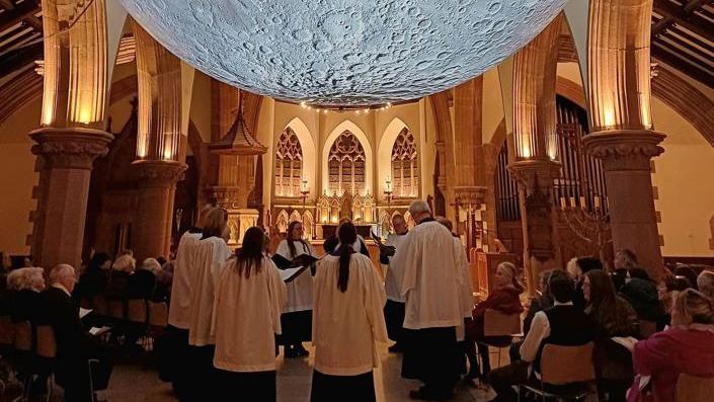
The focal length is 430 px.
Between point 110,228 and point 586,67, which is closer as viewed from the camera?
point 586,67

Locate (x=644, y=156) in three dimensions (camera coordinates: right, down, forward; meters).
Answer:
(3.54, -0.55, 5.30)

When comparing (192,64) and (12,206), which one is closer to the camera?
(192,64)

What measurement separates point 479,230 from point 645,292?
725 cm

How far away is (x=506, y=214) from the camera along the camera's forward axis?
13.0m

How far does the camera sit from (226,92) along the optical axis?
11586 millimetres

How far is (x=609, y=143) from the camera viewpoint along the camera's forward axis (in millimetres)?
5336

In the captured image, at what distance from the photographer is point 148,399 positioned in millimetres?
3598

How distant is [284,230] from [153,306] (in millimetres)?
11880

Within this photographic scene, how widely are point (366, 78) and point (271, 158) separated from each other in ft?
52.1

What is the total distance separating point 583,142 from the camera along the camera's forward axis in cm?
568

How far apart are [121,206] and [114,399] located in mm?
8747

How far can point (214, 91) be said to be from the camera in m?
11.7

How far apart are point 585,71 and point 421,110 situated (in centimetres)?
1029

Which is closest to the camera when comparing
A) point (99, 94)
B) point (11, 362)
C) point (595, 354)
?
point (595, 354)

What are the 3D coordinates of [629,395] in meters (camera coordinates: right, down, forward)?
(1.47, 1.05, 2.33)

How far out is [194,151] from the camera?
12055 mm

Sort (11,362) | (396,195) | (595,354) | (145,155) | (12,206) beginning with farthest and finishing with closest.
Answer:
(396,195) → (12,206) → (145,155) → (11,362) → (595,354)

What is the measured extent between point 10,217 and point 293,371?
10.5 meters

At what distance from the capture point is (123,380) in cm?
409

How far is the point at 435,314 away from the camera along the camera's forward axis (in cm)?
368

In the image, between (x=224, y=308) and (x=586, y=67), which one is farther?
(x=586, y=67)

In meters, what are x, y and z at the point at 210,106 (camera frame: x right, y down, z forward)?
(-4.06, -2.60, 11.89)
